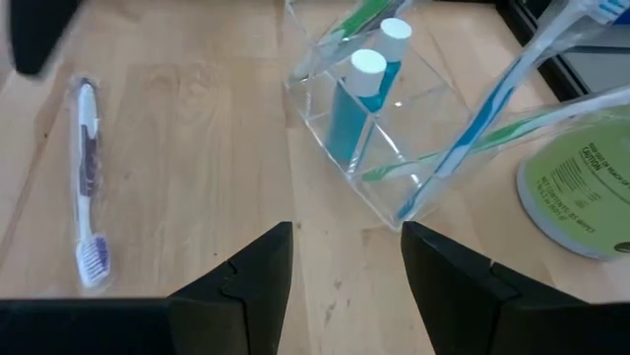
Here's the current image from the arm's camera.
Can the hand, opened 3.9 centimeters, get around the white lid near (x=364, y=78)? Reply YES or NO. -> YES
